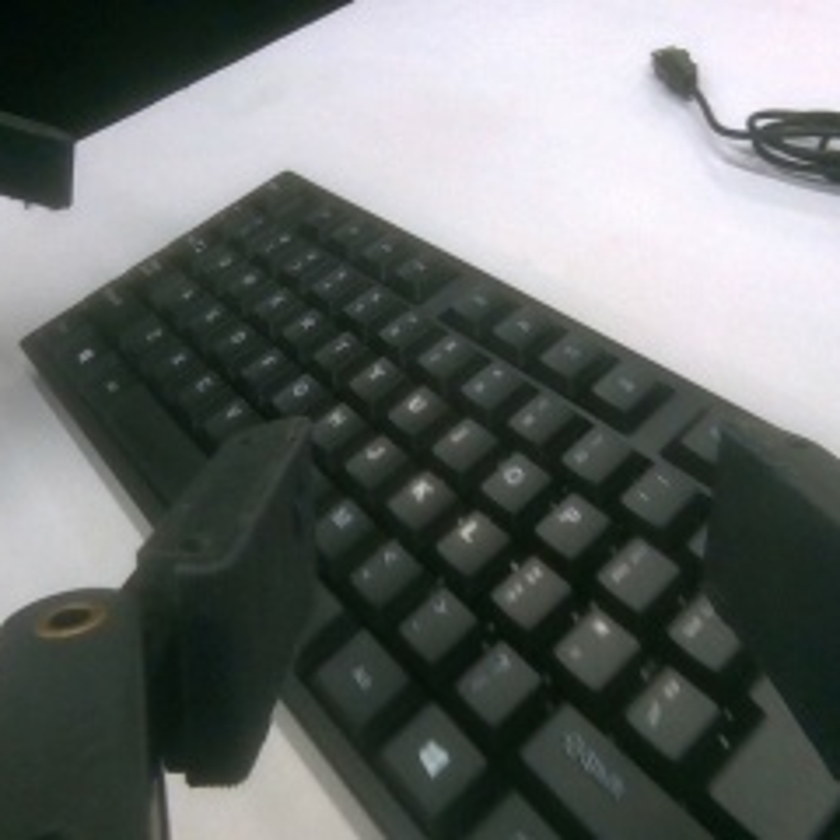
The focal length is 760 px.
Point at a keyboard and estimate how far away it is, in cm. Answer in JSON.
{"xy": [530, 694], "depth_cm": 15.3}
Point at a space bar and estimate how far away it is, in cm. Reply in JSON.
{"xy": [589, 778], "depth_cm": 14.1}
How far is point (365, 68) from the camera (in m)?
0.423
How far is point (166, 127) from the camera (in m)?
0.420
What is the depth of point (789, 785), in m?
0.133
